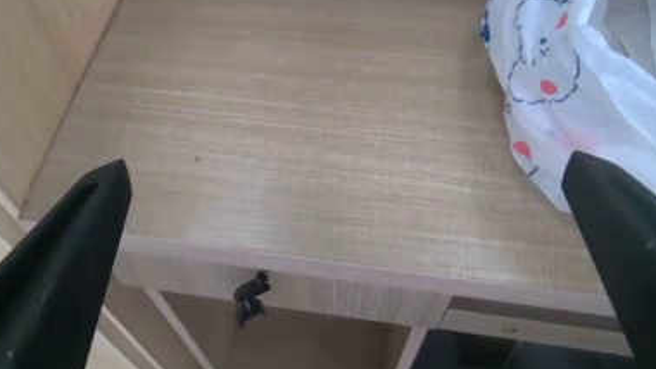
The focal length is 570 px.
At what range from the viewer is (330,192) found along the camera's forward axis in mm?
359

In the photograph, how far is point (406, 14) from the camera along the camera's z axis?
45.3 cm

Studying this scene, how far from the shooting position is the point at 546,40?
0.306 meters

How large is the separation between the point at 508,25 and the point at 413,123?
0.284ft

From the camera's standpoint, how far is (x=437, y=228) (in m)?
0.348

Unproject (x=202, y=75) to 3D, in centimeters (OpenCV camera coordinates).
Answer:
(-9.4, -8.0, 41.1)

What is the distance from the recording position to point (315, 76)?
41.4 cm

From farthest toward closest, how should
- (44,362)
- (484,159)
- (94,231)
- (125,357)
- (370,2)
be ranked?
(125,357), (370,2), (484,159), (94,231), (44,362)

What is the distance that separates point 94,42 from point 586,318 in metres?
0.409

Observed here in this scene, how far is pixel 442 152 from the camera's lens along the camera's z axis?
379 mm

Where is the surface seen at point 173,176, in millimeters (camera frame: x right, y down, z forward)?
(-102, -5, 362)

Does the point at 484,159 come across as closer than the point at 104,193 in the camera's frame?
No

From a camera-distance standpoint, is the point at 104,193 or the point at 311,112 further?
the point at 311,112

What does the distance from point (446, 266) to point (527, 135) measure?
0.294 ft

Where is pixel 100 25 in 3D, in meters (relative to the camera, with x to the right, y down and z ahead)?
(-0.177, -0.123, 0.425)

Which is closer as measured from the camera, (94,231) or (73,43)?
(94,231)

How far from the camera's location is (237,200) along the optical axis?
35.3 cm

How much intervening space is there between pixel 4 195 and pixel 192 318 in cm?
33.7

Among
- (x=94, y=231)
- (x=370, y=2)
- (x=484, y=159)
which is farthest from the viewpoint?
(x=370, y=2)

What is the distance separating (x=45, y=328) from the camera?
8.2 cm

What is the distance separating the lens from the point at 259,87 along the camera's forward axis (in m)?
0.407

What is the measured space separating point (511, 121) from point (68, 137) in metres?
0.292

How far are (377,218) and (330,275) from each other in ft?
0.149
